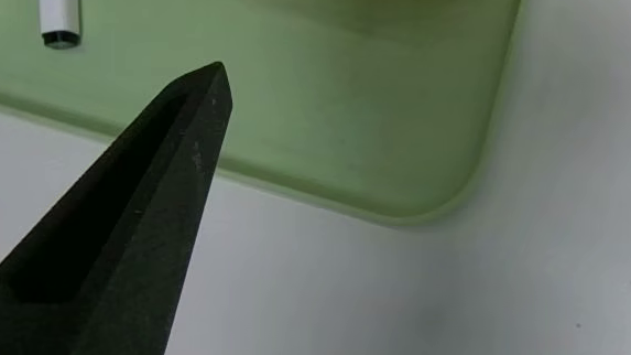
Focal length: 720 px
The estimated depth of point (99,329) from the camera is 79 mm.
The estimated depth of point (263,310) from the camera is 305 mm.
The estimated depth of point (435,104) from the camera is 281 mm.
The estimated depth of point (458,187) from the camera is 276 mm.
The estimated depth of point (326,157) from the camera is 296 mm.
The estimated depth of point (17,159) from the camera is 353 mm.
